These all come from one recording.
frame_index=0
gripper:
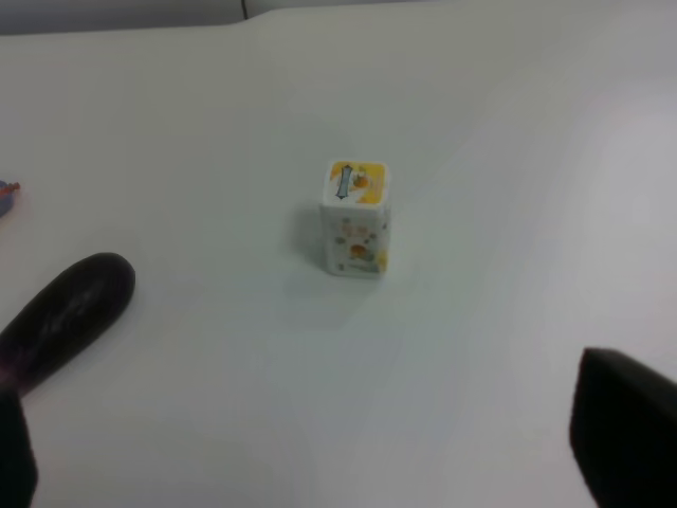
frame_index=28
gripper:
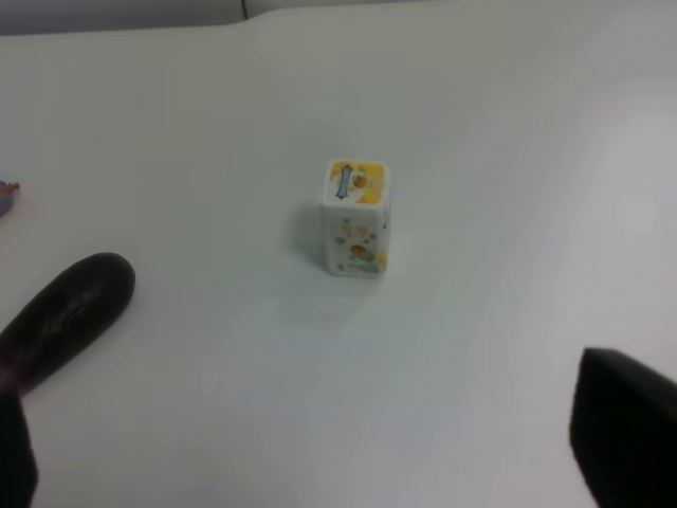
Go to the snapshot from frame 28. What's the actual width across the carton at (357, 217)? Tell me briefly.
Looks like 0.041m.
